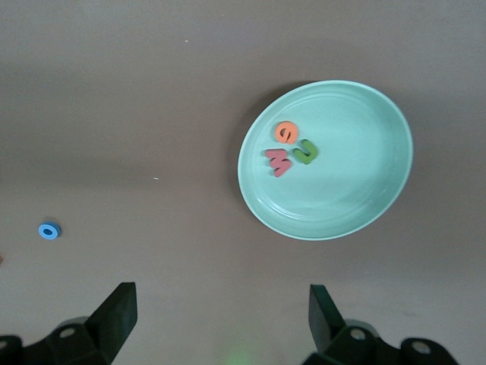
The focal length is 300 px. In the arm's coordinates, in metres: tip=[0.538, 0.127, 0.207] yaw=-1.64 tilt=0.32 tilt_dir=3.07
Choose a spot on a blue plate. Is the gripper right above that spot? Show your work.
Blue plate: at (328, 198)
Spot straight below the gripper: (234, 157)
Gap right in the image ≈ 0.120 m
Gap up in the image ≈ -0.055 m
Image right, in the arm's axes = (cos(yaw), sin(yaw)) = (cos(-1.64), sin(-1.64)) = (-0.069, -0.998)
Image up, in the arm's axes = (-sin(yaw), cos(yaw)) = (0.998, -0.069)
Move = gap right × image right + gap up × image up = 0.120 × (-0.069, -0.998) + (-0.055) × (0.998, -0.069) = (-0.063, -0.116) m
Target = tip + move = (0.538, 0.127) + (-0.063, -0.116) = (0.475, 0.011) m
Distance to move = √((-0.063)² + (-0.116)²) = 0.132 m
Lined up (within 0.02 m)? 0.132 ≥ 0.02, so no
